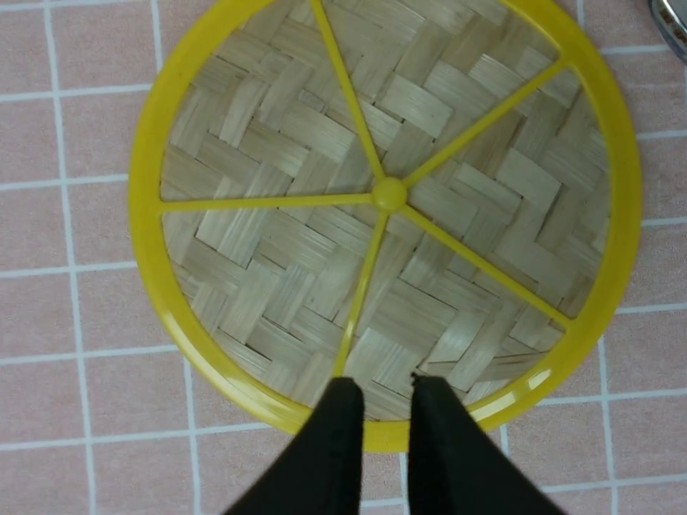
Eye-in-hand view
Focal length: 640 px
[request] Can you measure the spot at column 64, row 297 to the spot at column 189, row 200, in meters? Round it. Return JSON.
[reply] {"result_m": 0.08}
[request] Between the spot at column 164, row 476 and the spot at column 5, row 473, how far is it, in meters? Round it. Return JSON.
[reply] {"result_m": 0.07}
[request] Quick check: how far is the spot at column 283, row 292 from the spot at column 537, row 284, in meters? Round it. Return JSON.
[reply] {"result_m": 0.11}
[request] Is the gap between the camera and the spot at column 283, row 292 smaller than 0.18 m? Return JSON.
[reply] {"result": false}
